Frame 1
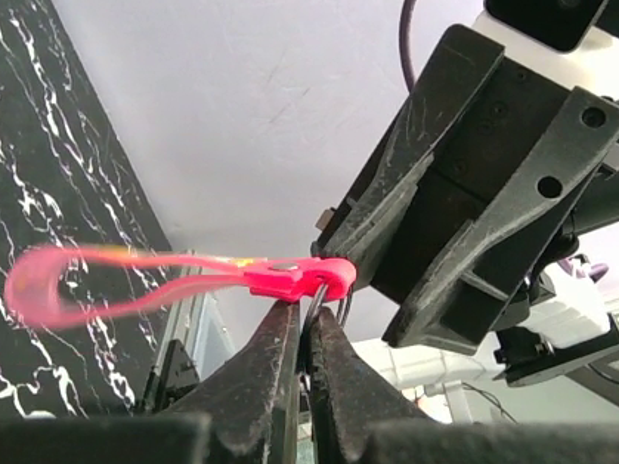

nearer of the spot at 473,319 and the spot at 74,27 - the spot at 473,319
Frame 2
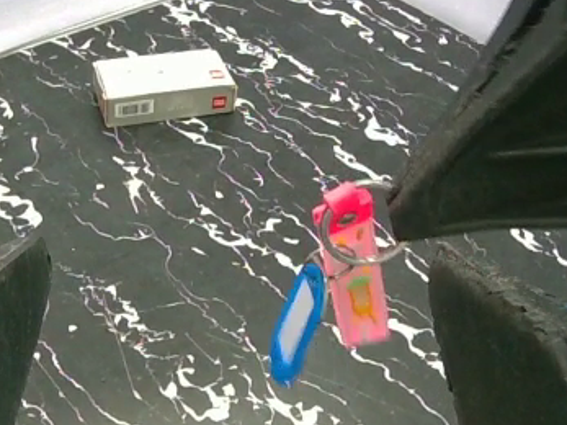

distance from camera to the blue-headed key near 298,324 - 212 millimetres
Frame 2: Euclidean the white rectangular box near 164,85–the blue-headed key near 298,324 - 359 millimetres
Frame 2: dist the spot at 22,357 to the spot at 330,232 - 100 millimetres
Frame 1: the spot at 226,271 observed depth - 148 millimetres
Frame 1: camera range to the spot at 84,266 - 510 millimetres
